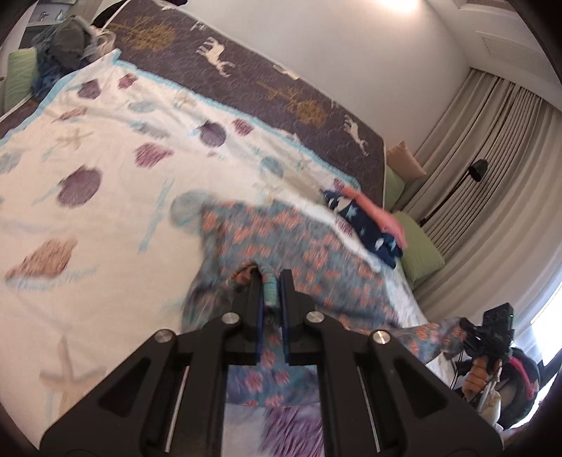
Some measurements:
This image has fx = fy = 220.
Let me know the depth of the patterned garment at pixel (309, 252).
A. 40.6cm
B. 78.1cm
A
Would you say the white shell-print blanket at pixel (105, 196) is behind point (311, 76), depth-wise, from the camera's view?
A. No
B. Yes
A
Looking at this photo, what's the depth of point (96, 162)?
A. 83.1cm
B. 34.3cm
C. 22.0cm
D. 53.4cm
B
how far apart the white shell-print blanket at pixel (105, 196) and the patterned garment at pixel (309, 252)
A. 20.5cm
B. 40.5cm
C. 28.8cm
B
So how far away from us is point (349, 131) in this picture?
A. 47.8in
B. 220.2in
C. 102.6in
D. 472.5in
A
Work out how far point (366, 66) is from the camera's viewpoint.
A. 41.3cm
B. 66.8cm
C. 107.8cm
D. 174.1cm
C
